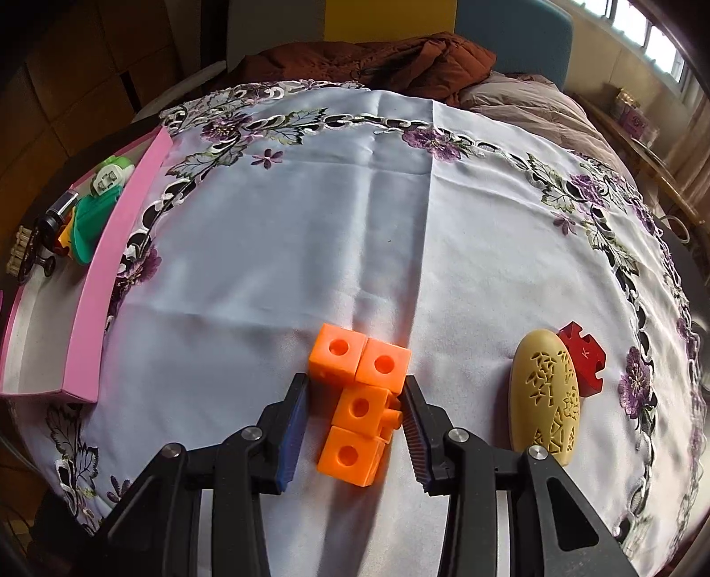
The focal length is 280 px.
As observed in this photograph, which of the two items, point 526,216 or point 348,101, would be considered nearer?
point 526,216

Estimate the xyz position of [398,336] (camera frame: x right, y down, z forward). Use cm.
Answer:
(2.2, 2.4, 13.4)

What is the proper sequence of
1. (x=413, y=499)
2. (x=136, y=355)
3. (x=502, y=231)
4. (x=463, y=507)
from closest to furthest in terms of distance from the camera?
1. (x=463, y=507)
2. (x=413, y=499)
3. (x=136, y=355)
4. (x=502, y=231)

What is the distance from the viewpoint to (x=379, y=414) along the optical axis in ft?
0.319

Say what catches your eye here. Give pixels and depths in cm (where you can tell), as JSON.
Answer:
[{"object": "tray", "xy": [100, 272]}, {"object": "brown jacket", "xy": [368, 57]}, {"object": "white tablecloth", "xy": [355, 222], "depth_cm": 17.2}]

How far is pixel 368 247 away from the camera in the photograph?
6.37 inches

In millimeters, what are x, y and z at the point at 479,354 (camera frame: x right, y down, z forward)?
(66, 34, 131)

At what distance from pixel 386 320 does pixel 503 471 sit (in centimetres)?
9.2

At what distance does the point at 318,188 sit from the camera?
0.618 feet

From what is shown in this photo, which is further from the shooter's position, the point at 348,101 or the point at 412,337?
the point at 348,101

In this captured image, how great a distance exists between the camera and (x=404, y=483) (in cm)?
9.7

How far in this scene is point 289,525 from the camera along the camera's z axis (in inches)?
3.31

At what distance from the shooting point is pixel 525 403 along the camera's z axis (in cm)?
10.0

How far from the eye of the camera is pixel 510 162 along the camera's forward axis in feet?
0.736

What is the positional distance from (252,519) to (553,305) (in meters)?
0.194

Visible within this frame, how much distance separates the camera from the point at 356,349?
0.357ft

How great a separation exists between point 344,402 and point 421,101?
0.354 meters

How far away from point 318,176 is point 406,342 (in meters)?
0.139
